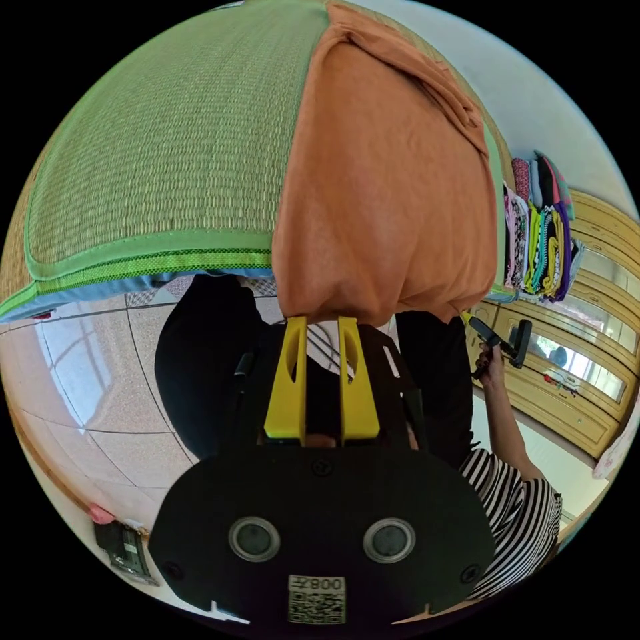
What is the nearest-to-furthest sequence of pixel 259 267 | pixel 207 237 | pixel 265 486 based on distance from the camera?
pixel 265 486, pixel 207 237, pixel 259 267

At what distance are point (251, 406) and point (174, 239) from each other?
0.137 metres

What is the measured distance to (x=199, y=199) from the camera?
108 millimetres

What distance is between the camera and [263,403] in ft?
0.232

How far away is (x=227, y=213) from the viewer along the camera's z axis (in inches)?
4.86

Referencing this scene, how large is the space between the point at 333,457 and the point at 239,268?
5.85 inches

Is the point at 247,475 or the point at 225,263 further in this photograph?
the point at 225,263

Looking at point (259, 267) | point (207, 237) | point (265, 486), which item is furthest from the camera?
point (259, 267)

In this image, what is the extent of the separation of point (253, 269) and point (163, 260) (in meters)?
0.079

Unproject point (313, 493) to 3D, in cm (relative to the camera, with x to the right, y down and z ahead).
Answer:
(-0.3, 4.8, 4.0)

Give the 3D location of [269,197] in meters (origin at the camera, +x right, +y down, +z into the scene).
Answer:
(-0.045, -0.111, 0.136)

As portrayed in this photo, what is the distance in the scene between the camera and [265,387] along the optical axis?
3.05 inches

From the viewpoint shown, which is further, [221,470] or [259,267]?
[259,267]

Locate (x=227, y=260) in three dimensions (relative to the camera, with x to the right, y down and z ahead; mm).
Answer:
(-77, -53, 135)

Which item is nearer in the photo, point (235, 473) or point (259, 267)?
point (235, 473)

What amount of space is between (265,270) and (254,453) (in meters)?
0.150

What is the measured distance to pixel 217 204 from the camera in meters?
0.117

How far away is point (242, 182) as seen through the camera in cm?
12.1

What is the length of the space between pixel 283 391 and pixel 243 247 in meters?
0.121

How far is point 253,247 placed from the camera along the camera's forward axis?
14.3cm

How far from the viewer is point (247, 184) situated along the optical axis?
0.124 metres

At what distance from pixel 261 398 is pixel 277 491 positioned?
0.039 m

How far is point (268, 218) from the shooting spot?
141 mm
